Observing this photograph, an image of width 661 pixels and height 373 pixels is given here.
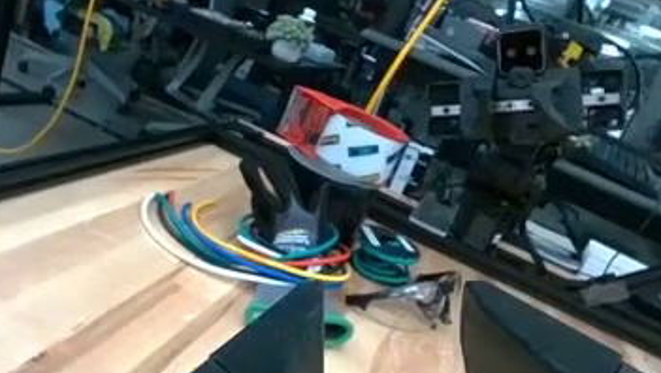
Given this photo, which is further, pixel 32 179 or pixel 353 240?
pixel 353 240

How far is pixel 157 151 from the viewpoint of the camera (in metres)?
0.70

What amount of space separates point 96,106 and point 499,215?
3.24m

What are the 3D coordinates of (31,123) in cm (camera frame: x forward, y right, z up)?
(292.5, -144.8, 30.4)

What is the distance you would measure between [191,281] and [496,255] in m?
0.44

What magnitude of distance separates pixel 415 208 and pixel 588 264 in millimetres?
273

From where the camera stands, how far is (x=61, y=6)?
344.3 centimetres

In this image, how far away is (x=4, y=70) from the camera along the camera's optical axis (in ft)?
11.19

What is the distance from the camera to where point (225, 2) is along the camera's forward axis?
296.7 centimetres

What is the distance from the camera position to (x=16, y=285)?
385mm

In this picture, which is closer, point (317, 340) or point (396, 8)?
point (317, 340)

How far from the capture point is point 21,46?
3.72 metres

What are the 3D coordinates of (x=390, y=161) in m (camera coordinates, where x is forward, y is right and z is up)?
(0.641, 0.063, 0.026)

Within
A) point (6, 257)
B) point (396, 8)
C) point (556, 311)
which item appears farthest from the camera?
point (396, 8)

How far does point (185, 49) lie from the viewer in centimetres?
338.2

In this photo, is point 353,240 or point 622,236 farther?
point 622,236

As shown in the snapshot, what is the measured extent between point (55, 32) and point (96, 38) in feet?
1.07

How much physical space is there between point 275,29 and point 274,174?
63.99 inches

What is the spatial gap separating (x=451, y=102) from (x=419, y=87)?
597 mm

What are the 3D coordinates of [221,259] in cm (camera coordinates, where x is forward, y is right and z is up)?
(50.5, -9.1, -6.0)

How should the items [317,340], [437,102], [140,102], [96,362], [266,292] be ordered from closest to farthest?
[317,340], [96,362], [266,292], [437,102], [140,102]

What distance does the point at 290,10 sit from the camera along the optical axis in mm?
3656

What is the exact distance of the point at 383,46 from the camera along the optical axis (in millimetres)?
1212
